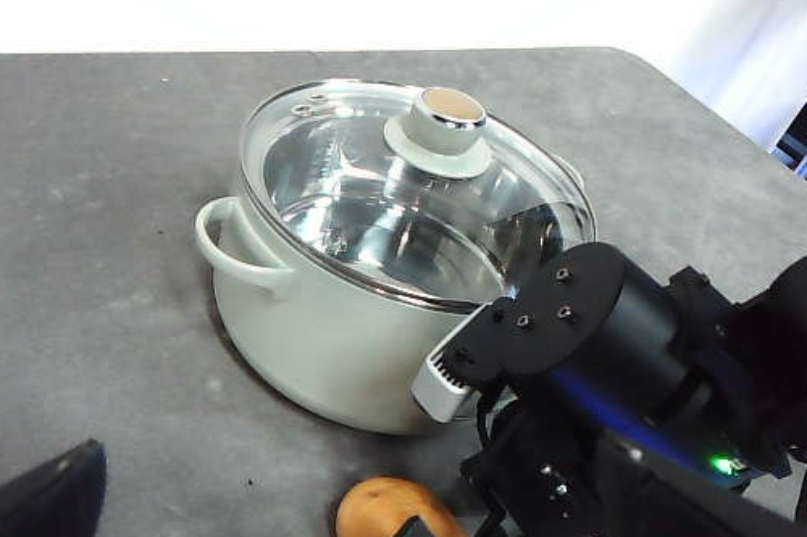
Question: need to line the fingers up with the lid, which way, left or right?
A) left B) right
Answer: B

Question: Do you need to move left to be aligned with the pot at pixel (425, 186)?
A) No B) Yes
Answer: A

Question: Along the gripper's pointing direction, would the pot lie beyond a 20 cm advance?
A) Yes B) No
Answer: A

